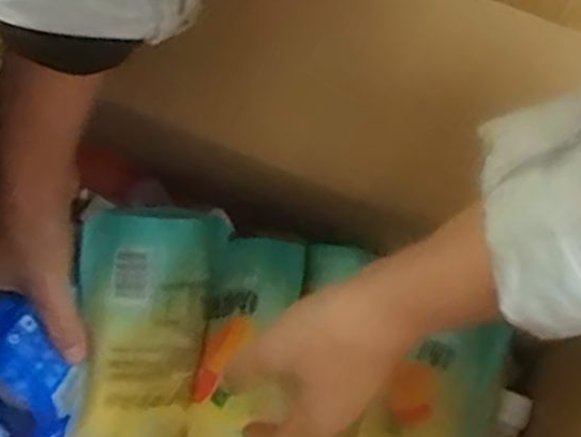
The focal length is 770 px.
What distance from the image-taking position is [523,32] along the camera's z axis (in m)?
0.391

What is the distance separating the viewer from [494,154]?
1.007ft

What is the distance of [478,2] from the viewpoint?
40.0 cm

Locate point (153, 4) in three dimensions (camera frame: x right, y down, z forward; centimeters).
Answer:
(-6.2, -9.7, 35.0)

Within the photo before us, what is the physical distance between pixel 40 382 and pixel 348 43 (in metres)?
0.268

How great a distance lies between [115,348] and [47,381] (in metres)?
0.044

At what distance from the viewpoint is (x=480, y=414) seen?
0.498 m

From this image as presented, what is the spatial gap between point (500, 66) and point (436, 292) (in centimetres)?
13.3

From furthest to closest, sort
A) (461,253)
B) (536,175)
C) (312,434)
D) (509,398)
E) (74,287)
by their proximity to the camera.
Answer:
(509,398)
(74,287)
(312,434)
(461,253)
(536,175)

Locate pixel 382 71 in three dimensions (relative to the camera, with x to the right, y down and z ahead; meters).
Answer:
(0.049, -0.079, 0.419)

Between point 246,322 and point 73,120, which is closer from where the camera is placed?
point 73,120

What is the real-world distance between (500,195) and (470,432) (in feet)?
0.798

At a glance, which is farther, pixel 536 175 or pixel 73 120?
pixel 73 120

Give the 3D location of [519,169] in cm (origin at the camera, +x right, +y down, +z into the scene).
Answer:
(8.7, -1.9, 29.6)

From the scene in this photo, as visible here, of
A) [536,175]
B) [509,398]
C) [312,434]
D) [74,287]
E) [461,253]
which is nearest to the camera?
[536,175]

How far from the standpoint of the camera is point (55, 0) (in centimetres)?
33.6

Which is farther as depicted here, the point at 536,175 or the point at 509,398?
the point at 509,398

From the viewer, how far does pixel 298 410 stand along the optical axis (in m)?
0.377

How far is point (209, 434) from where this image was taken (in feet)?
1.585

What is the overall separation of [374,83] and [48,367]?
25.2 cm

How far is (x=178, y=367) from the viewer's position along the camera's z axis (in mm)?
483

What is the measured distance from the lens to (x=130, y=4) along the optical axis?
0.347 m

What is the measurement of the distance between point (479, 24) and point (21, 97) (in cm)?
23.5
